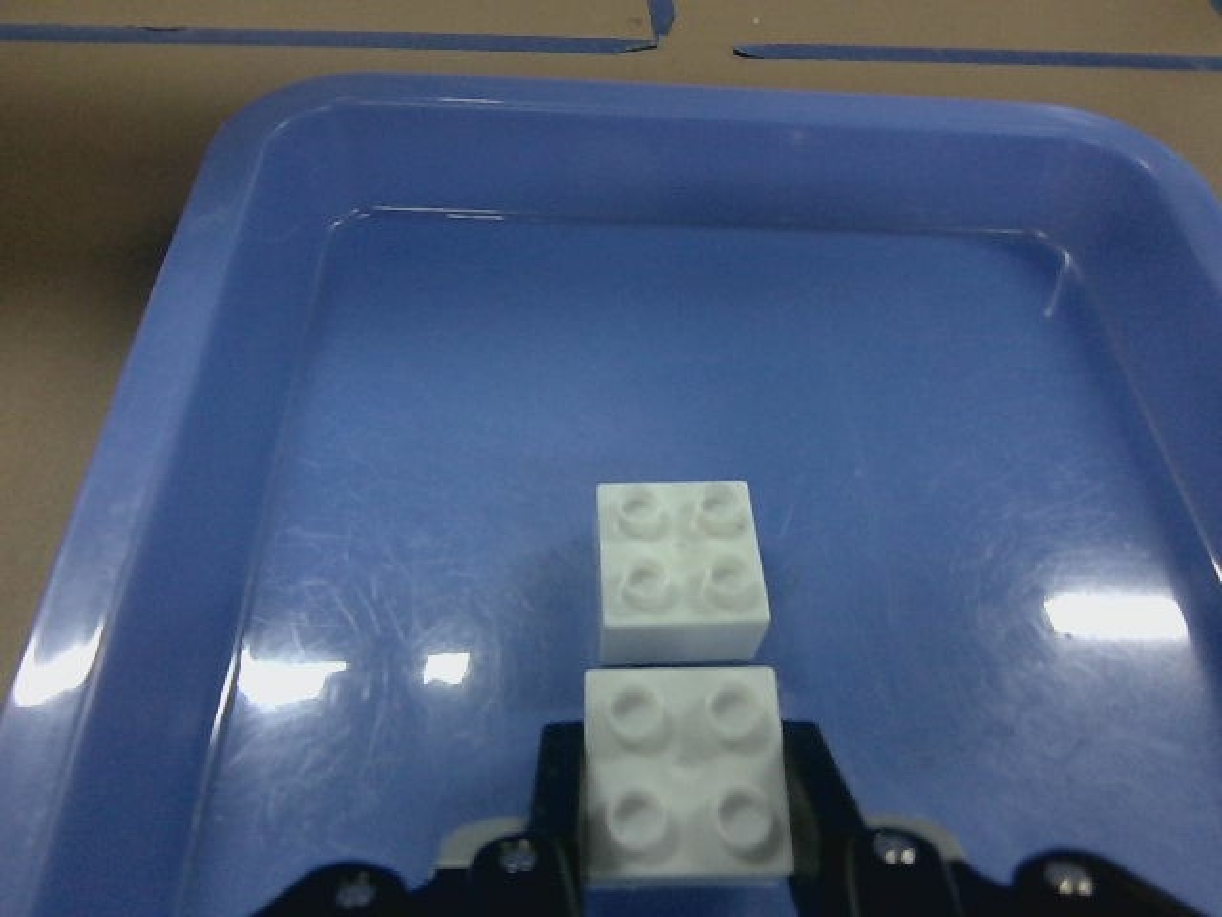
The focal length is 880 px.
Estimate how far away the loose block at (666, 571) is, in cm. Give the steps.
True size ≈ 3.1 cm
Edge pixels: (600, 574), (760, 569)
Apparent size = √((760 − 600)² + (574 − 569)²) = 160 px
Distance = focal length × true size ÷ apparent size = 880 × 3.1 ÷ 160 = 17.1 cm
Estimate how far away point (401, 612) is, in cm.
18.6
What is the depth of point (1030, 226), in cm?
26.6
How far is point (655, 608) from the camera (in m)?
0.168
